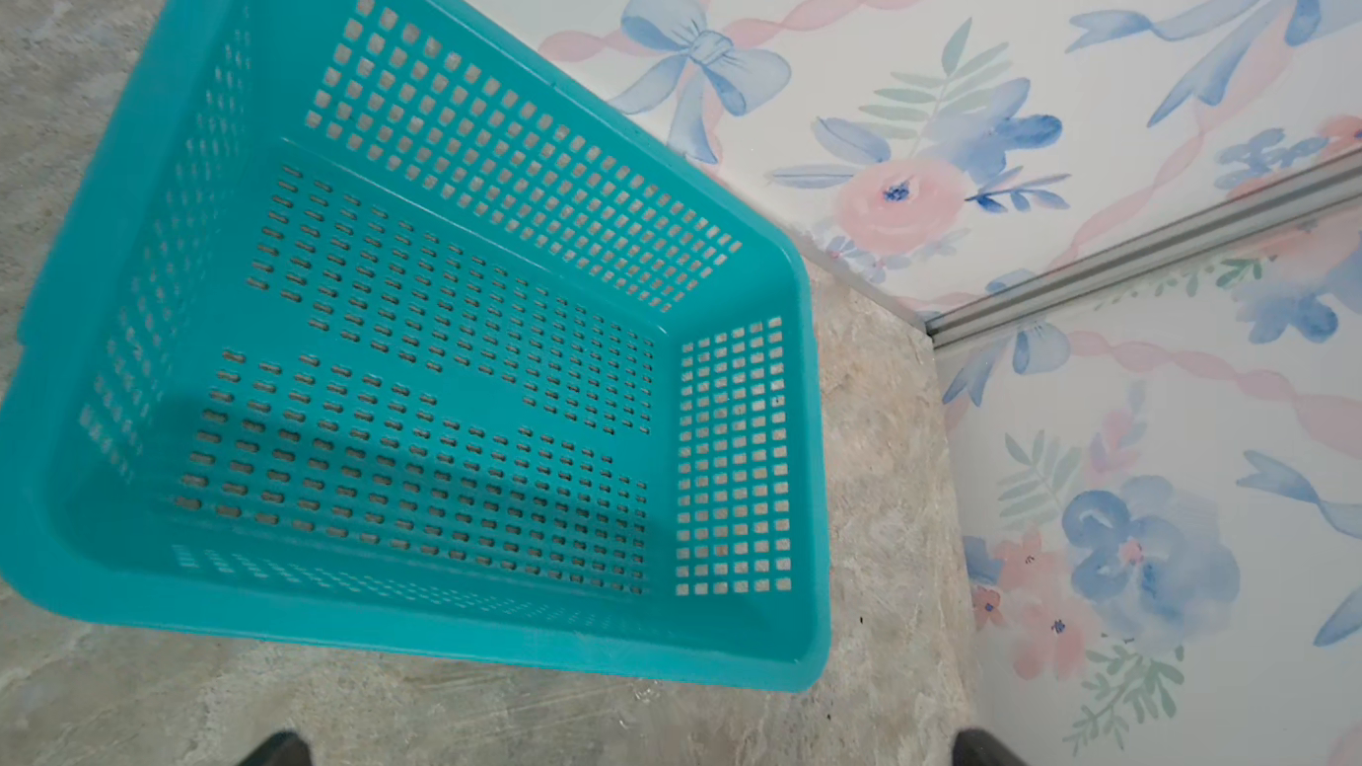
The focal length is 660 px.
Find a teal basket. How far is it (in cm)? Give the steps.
Position in the image: (414, 400)
Edge pixels: (56, 242), (809, 318)
Size in the image = √((809 − 56)² + (318 − 242)²) = 757 px
True size ≈ 36.3 cm
Depth = focal length × true size ÷ size in the image = 660 × 36.3 ÷ 757 = 31.6 cm
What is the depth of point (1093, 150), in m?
0.59
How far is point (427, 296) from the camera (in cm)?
36.6
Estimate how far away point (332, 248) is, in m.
0.34
